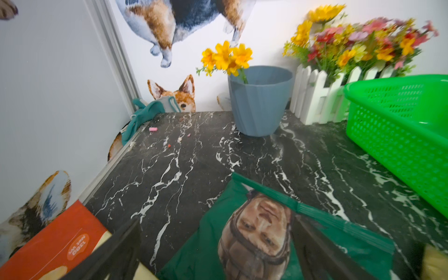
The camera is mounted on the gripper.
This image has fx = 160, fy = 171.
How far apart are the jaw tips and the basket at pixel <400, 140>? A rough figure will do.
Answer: 12 in.
